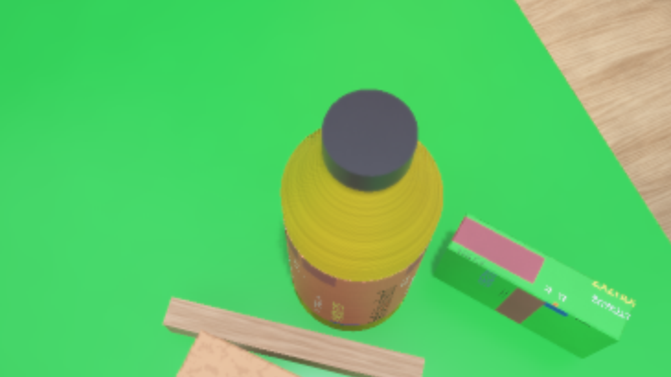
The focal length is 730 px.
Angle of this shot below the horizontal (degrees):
68
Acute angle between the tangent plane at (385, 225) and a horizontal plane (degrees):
62
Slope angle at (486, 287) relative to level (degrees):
90
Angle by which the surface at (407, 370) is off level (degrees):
0
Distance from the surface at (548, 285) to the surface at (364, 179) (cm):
14.0
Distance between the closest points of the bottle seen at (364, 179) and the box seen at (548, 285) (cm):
1.1
